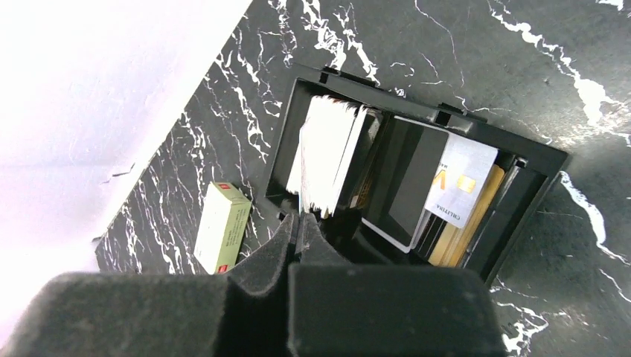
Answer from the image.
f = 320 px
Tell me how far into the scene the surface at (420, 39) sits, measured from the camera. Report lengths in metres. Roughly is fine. ~0.25m
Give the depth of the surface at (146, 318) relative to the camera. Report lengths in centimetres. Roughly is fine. ~3cm
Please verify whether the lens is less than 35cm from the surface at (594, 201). yes
